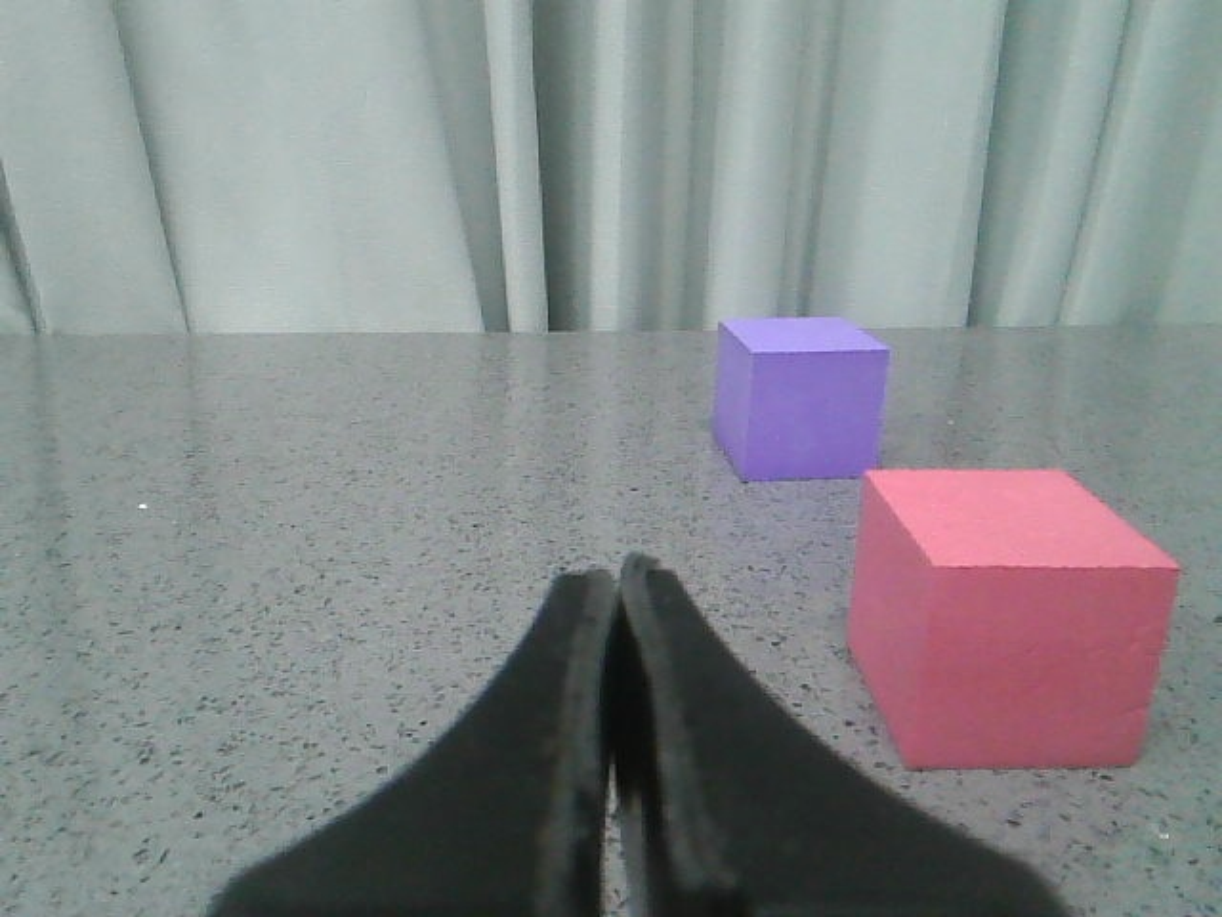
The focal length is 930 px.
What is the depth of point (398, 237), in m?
0.628
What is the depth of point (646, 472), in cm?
42.1
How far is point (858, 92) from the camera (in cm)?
64.9
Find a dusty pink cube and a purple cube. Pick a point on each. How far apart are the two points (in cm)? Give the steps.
Dusty pink cube: at (1012, 606), depth ≈ 22.6 cm
Purple cube: at (799, 381), depth ≈ 39.9 cm
Gap in the image plane ≈ 6.3 cm
Depth gap = 39.9 - 22.6 = 17.3 cm
Total distance = √(gap in the image plane² + depth gap²) = √(6.3² + 17.3²) = 18.4 cm
